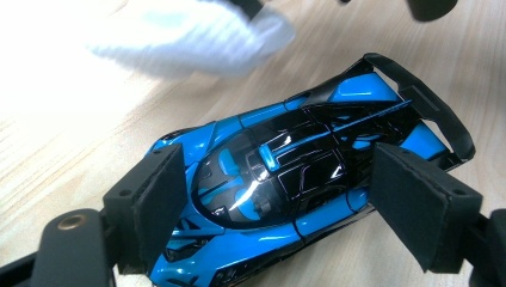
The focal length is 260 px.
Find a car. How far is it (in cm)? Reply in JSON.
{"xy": [278, 159], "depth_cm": 9.9}
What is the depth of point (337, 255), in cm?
11.4
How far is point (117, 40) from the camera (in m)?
0.105
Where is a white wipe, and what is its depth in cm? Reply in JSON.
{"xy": [171, 38], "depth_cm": 10.5}
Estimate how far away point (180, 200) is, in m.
0.086
